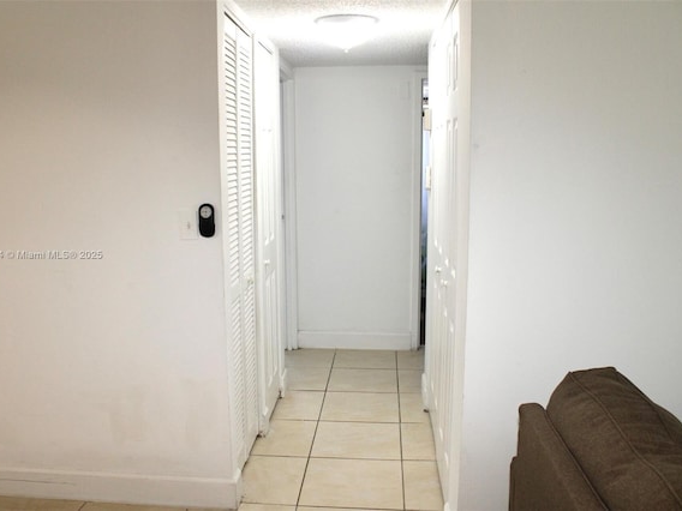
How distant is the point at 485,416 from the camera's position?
2.35 metres

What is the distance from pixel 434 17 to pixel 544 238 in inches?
49.8

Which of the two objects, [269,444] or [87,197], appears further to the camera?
[269,444]

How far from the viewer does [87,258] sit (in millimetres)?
2613

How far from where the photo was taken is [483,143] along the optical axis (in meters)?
2.17

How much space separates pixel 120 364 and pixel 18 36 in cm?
131

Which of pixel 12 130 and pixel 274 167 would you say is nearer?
pixel 12 130

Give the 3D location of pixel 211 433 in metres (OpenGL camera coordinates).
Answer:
(-0.52, -0.72, -2.68)

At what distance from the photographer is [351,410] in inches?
147

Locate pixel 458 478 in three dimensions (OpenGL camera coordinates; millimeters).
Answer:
(421, -802, -2406)

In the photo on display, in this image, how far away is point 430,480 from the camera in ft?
9.67

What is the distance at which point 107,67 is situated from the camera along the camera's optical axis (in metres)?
2.48

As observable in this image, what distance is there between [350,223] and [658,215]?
105 inches

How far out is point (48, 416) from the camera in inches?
108

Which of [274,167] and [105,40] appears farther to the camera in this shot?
[274,167]

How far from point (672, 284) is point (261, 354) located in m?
1.90

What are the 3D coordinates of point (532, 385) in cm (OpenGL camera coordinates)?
(66, -45, -232)

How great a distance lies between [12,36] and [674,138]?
237 cm

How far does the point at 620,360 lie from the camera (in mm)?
2284

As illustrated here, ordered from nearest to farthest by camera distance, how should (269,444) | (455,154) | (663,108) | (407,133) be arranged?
(663,108) → (455,154) → (269,444) → (407,133)

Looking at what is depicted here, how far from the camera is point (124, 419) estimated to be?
8.88 ft

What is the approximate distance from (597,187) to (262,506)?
5.90ft

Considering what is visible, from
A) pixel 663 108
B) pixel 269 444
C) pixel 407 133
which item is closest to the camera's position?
pixel 663 108
